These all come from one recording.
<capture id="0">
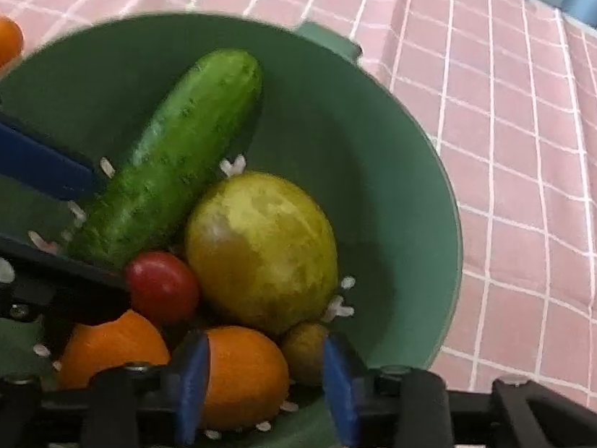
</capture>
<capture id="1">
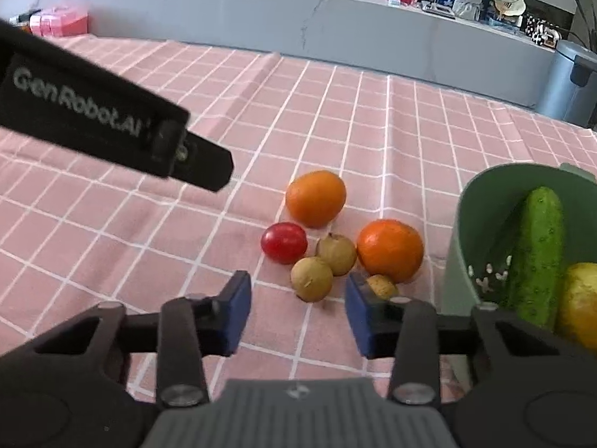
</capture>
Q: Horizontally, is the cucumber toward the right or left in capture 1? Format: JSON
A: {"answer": "right"}
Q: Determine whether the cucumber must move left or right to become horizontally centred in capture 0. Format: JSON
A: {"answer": "right"}
